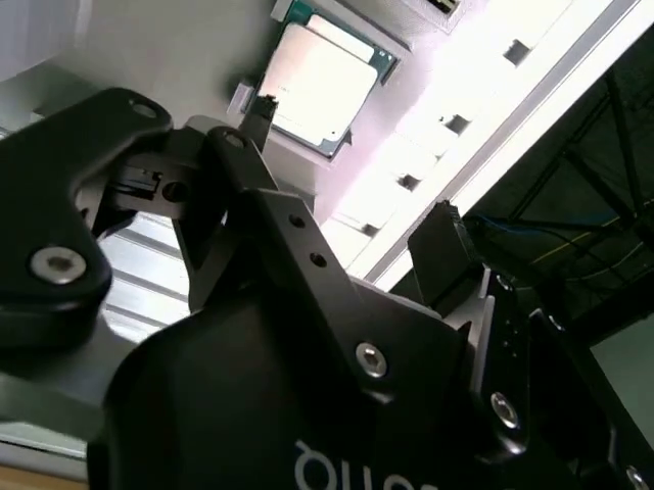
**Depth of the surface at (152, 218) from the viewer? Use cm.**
I'd say 24.8 cm.

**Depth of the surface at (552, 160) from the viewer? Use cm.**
I'd say 108.8 cm.

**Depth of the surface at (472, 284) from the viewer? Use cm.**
I'd say 12.3 cm.

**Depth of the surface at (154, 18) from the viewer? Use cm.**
I'd say 16.9 cm.

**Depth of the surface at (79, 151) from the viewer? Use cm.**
I'd say 7.8 cm.

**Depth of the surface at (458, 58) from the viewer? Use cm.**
I'd say 18.4 cm.

